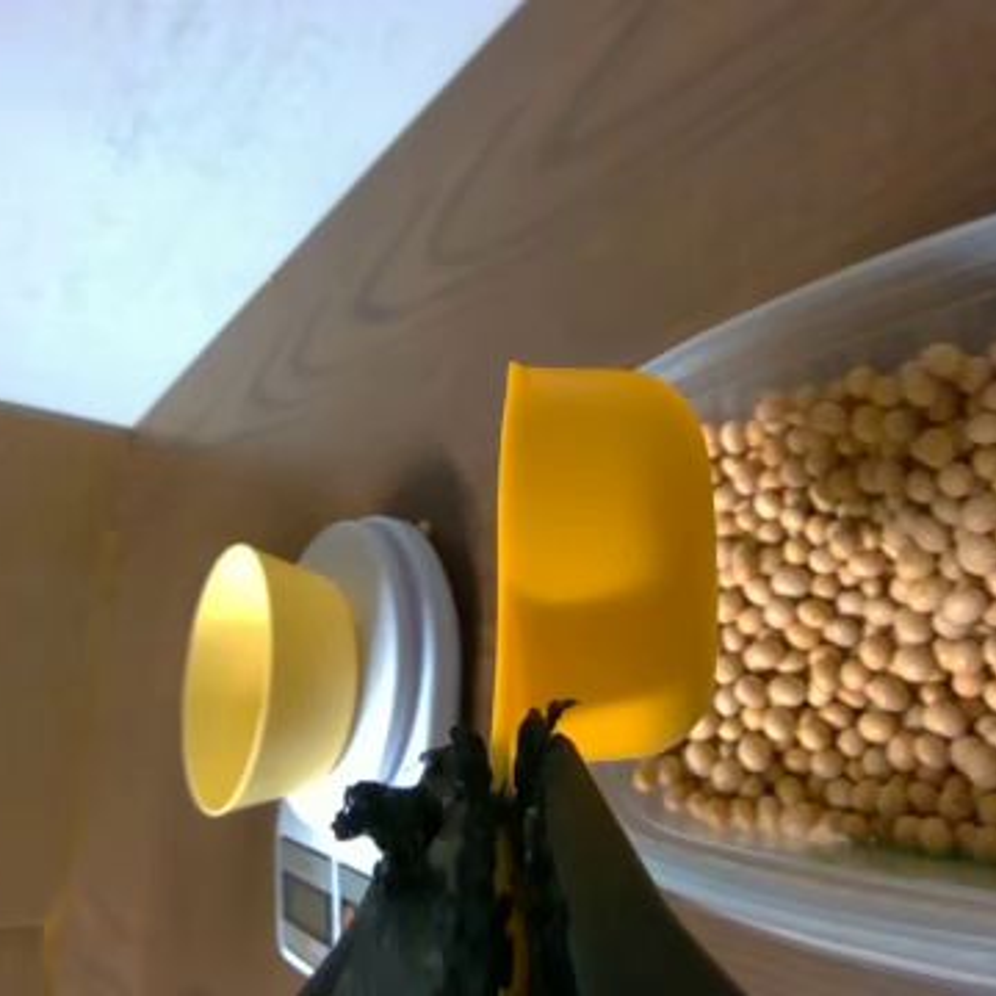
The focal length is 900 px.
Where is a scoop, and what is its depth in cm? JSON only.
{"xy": [607, 496], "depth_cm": 12.4}
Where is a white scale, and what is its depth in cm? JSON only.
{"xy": [372, 554], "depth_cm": 40.1}
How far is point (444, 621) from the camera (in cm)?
38.4
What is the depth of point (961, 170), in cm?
23.4
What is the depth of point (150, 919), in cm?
72.0
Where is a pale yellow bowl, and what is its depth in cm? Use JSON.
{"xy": [269, 706], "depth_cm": 35.3}
